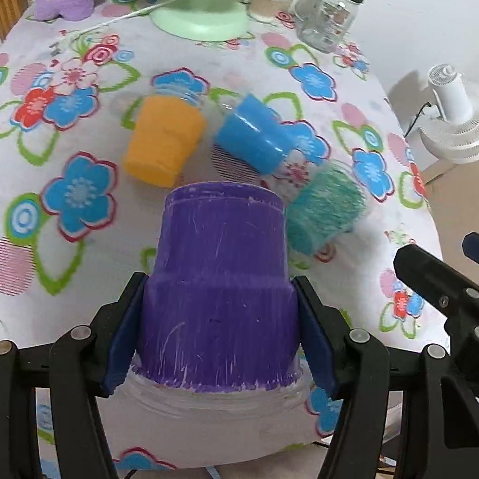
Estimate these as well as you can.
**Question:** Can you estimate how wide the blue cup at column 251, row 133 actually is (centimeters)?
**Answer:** 7.0 cm

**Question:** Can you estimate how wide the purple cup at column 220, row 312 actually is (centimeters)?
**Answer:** 5.2 cm

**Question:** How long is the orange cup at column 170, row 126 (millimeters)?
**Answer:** 86 mm

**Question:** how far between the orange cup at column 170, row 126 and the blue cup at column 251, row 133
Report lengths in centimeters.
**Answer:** 7.9 cm

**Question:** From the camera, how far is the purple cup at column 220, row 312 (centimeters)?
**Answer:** 8.2 cm

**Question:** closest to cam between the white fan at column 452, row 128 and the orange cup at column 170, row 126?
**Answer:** the orange cup

